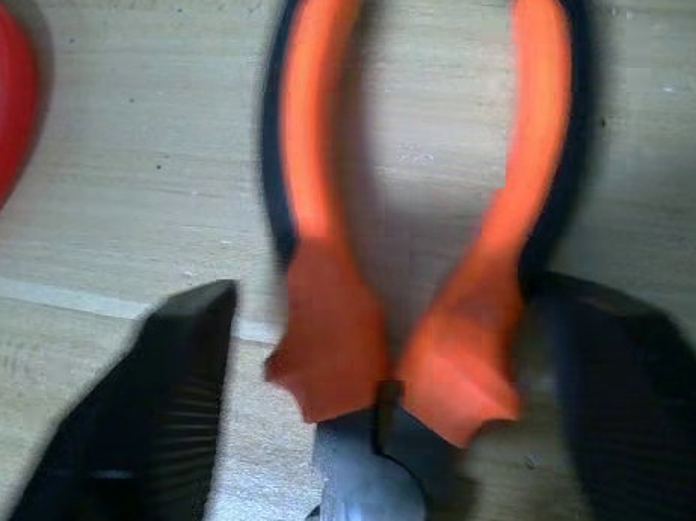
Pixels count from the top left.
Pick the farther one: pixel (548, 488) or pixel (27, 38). pixel (27, 38)
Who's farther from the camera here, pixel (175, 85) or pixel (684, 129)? pixel (175, 85)
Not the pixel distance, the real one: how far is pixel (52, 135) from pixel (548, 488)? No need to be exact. ~123 mm
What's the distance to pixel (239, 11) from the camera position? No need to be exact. ~126 mm
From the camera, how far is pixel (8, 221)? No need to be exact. ~129 mm
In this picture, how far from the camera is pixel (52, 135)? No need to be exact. ~130 mm
